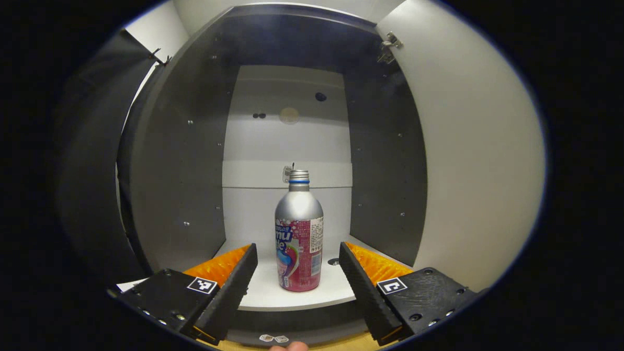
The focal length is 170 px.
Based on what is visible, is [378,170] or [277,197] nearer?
[378,170]

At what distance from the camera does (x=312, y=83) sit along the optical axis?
0.45 meters

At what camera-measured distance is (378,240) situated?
0.31 m

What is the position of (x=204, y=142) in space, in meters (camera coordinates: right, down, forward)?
(-0.190, -0.066, 0.247)

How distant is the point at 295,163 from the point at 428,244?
34.1cm

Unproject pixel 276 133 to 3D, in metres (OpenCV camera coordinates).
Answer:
(-0.088, -0.122, 0.404)

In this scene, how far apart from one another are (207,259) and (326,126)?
45.3 cm

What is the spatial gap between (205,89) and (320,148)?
12.33 inches

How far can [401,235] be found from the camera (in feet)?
0.80

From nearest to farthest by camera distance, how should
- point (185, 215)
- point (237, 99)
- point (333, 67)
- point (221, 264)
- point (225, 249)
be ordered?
point (221, 264) → point (185, 215) → point (225, 249) → point (237, 99) → point (333, 67)

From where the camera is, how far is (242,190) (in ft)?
1.22

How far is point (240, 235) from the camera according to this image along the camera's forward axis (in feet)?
1.20

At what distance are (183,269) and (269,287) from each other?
12.8 centimetres

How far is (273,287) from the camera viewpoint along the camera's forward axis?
193 mm

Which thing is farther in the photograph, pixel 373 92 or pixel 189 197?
pixel 373 92

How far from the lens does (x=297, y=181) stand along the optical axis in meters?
0.20

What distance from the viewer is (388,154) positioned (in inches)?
11.60

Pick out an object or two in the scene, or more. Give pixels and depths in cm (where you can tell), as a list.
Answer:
- grey cabinet (179,165): 16.7 cm
- silver bottle (298,238): 18.2 cm
- cabinet door (473,165)
- white shelf (263,298)
